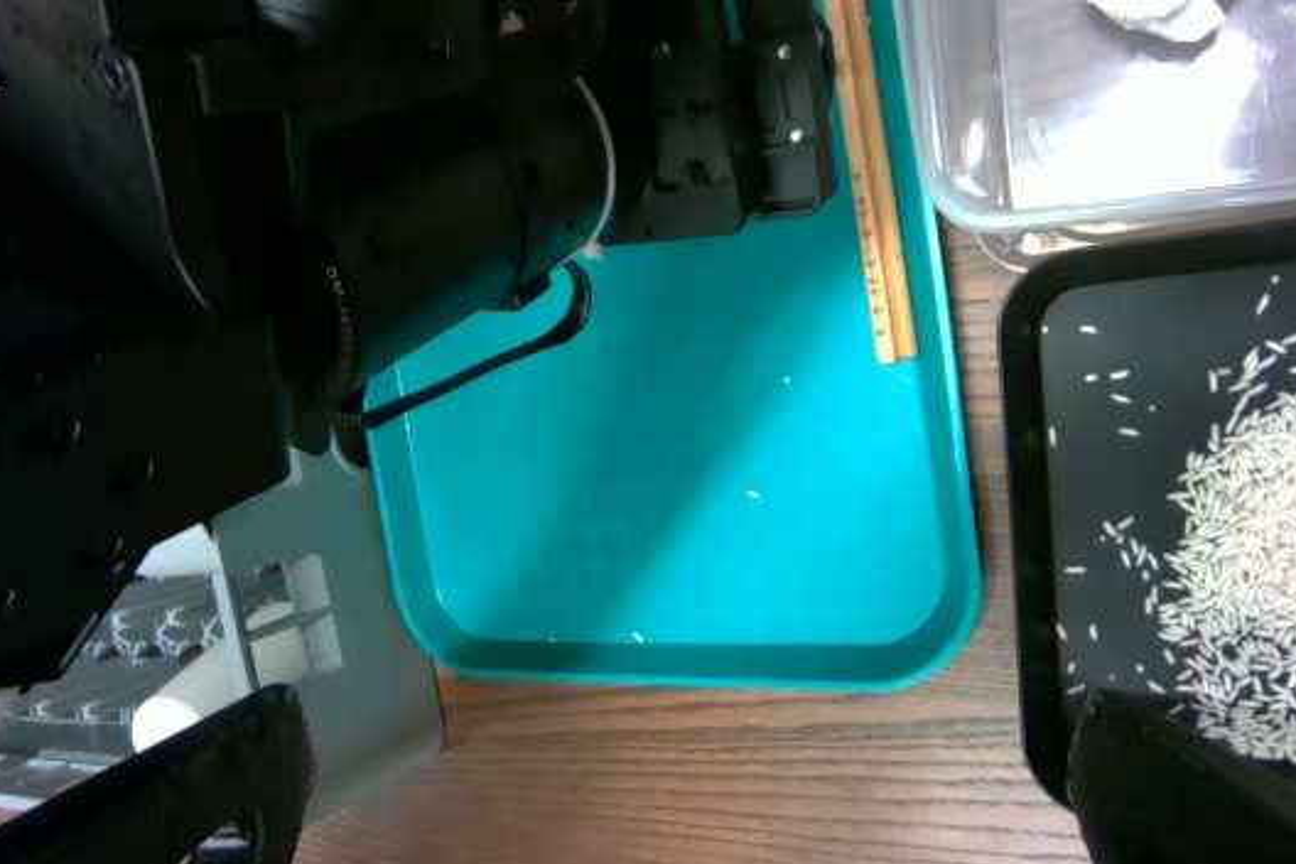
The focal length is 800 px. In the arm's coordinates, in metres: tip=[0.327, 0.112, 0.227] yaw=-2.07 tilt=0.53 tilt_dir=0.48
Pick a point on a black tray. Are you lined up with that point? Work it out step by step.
Black tray: pixel (1167, 293)
Going straight down, the gripper lands at: (951, 458)
Gap right in the picture ~ 0.065 m
Gap up in the picture ~ 0.060 m
Picture right, in the arm's axes = (cos(yaw), sin(yaw)) = (cos(-2.07), sin(-2.07)) = (-0.479, -0.878)
Picture up, in the arm's axes = (-sin(yaw), cos(yaw)) = (0.878, -0.479)
Move = gap right * picture right + gap up * picture up = 0.065 * (-0.479, -0.878) + 0.060 * (0.878, -0.479) = (0.022, -0.086) m
Goal = tip + move = (0.327, 0.112) + (0.022, -0.086) = (0.349, 0.026) m
Length of the move = sqrt(0.022**2 + (-0.086)**2) = 0.089 m
Lined up (within 0.02 m)? 0.089 >= 0.02, so no
